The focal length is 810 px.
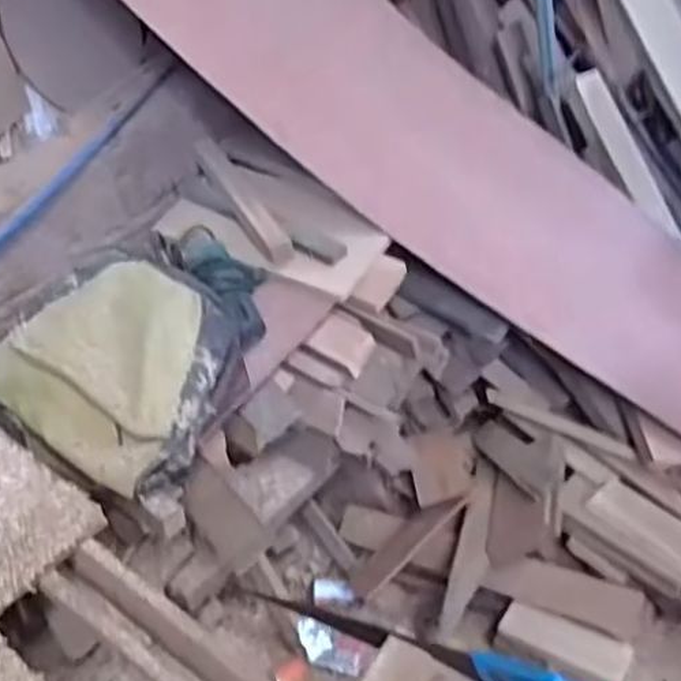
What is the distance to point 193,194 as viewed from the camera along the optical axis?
1.57 meters

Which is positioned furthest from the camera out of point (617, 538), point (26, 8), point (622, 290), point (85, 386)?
point (622, 290)

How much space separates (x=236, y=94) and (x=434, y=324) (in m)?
0.60

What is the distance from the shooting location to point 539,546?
1.60 m

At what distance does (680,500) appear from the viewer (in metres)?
1.69

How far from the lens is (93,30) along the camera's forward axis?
1.46 metres

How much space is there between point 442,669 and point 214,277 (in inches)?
30.40

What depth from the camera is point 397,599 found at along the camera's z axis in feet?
5.46

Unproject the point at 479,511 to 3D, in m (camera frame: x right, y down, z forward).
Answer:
(0.255, 0.323, 1.532)

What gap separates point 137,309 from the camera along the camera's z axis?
1184mm

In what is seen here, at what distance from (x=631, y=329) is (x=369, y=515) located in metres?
0.74

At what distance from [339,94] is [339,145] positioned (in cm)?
10.1

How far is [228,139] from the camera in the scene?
1.53 meters

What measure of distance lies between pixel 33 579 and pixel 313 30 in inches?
45.93

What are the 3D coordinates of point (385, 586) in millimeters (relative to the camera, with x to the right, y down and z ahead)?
(88, 512, 1668)

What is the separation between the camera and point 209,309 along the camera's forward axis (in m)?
1.23

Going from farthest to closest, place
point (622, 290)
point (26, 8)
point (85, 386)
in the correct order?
point (622, 290)
point (26, 8)
point (85, 386)

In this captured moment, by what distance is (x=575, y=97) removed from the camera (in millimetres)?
1905

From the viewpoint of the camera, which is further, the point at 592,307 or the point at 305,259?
the point at 592,307

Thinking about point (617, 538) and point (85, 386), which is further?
point (617, 538)

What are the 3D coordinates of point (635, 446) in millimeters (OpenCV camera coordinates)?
(597, 223, 1718)

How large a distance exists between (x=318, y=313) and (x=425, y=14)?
0.96m
